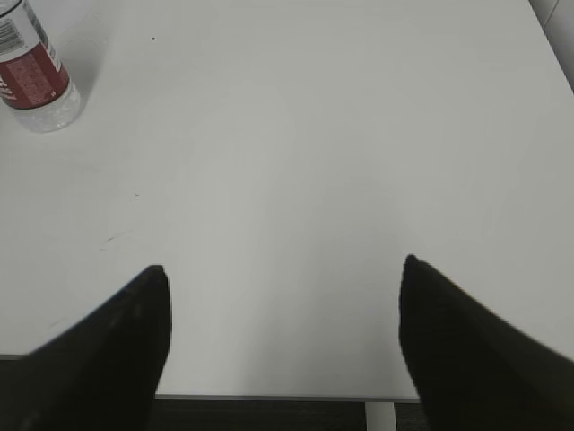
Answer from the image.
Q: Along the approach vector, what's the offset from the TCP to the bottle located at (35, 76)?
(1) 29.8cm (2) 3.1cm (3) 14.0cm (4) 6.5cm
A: 1
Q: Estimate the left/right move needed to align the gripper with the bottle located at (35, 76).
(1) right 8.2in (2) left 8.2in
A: 2
